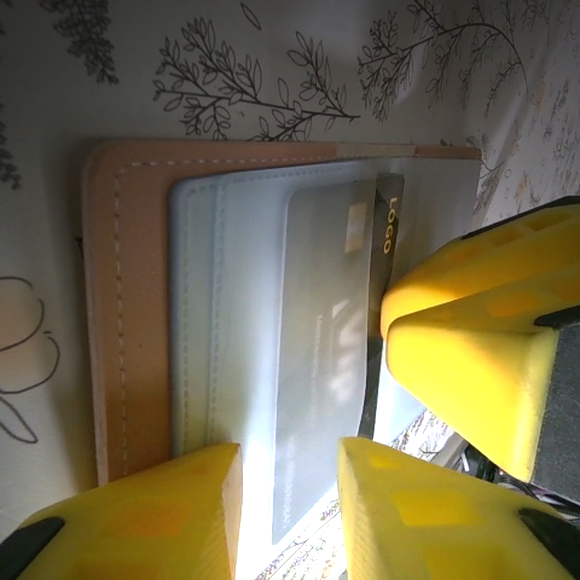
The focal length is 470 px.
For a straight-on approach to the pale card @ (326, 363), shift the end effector 0.9 cm to the right and 0.6 cm up.
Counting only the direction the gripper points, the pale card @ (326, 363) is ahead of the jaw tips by 2.6 cm.
